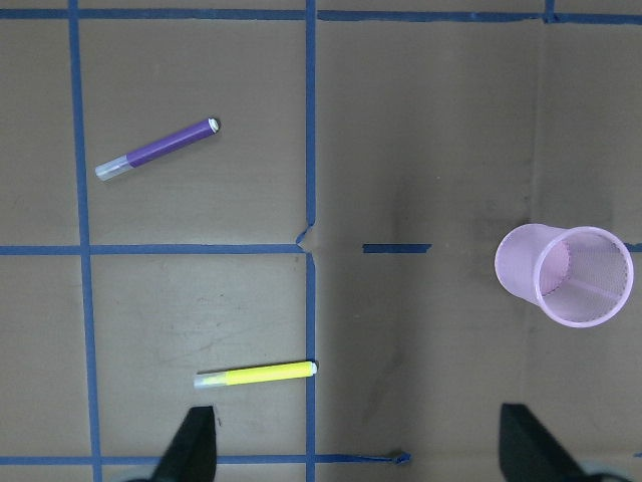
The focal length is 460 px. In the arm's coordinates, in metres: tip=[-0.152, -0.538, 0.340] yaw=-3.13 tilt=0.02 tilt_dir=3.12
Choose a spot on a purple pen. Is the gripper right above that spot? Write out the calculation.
Purple pen: at (156, 151)
Spot straight below the gripper: (329, 262)
Gap right in the image ≈ -0.176 m
Gap up in the image ≈ 0.119 m
Image right, in the arm's axes = (cos(yaw), sin(yaw)) = (cos(-3.13), sin(-3.13)) = (-1.000, -0.012)
Image up, in the arm's axes = (-sin(yaw), cos(yaw)) = (0.012, -1.000)
Move = gap right × image right + gap up × image up = -0.176 × (-1.000, -0.012) + 0.119 × (0.012, -1.000) = (0.177, -0.117) m
New position = tip + move = (-0.152, -0.538) + (0.177, -0.117) = (0.025, -0.655) m
Distance to move = √(0.177² + (-0.117)²) = 0.212 m
Lined up (within 0.02 m)? 0.212 ≥ 0.02, so no
